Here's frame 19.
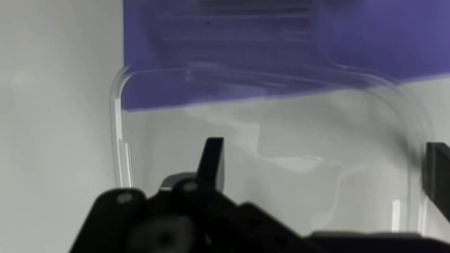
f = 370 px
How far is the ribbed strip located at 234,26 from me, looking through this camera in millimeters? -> 220 mm
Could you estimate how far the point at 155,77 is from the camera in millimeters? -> 255 mm
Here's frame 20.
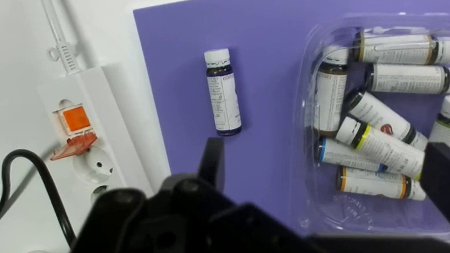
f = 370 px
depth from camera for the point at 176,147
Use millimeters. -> 383 mm
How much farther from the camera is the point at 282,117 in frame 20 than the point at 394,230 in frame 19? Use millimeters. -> 176 mm
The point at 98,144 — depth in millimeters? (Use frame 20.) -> 362 mm
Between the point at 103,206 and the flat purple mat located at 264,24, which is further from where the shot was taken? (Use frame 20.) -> the flat purple mat located at 264,24
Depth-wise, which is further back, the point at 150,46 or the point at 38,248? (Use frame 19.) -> the point at 38,248
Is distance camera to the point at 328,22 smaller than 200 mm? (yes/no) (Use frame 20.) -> no
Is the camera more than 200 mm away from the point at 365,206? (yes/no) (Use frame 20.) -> yes
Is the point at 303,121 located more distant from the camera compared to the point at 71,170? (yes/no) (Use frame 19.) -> no
